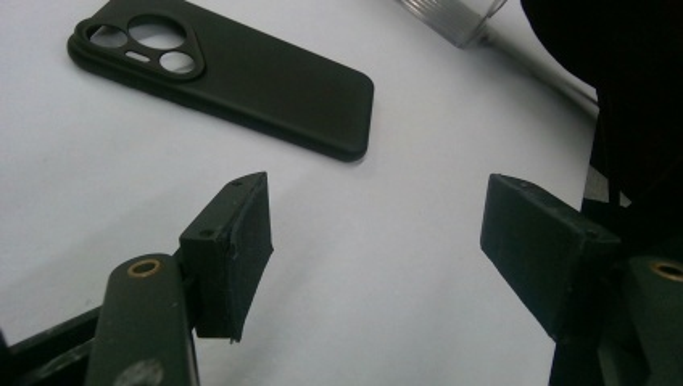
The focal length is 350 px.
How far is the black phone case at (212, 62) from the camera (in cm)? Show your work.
Real size: about 16.0 cm
Edges: (88, 19), (369, 118)
Size in the image = sqrt((369 - 88)^2 + (118 - 19)^2) = 298 px
Depth = focal length * real size / size in the image = 350 * 16.0 / 298 = 18.8 cm
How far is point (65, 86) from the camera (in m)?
0.168
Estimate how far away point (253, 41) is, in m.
0.219
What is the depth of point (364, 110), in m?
0.222
